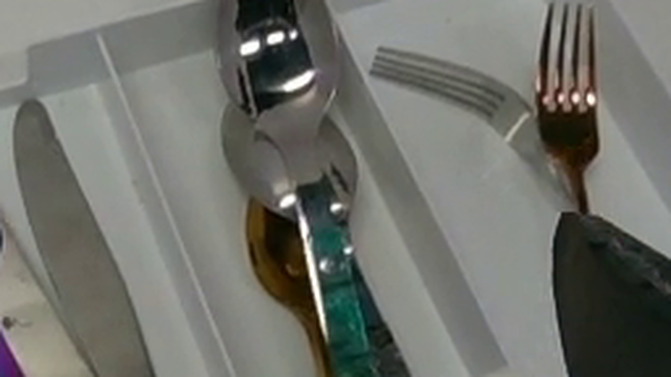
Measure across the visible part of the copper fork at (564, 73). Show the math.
Actual span ~ 6.7 cm
Endpoints: (561, 6), (570, 186)
Span in the image = sqrt((570 - 561)**2 + (186 - 6)**2) = 180 px
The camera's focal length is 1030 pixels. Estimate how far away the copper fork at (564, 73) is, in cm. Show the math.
Depth = focal length * actual span / span in the image = 1030 * 6.7 / 180 = 38.3 cm
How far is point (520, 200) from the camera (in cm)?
37.1
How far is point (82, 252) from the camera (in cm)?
33.2
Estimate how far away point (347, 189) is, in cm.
34.6
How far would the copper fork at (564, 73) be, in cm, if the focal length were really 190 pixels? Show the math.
Depth = focal length * actual span / span in the image = 190 * 6.7 / 180 = 7.1 cm
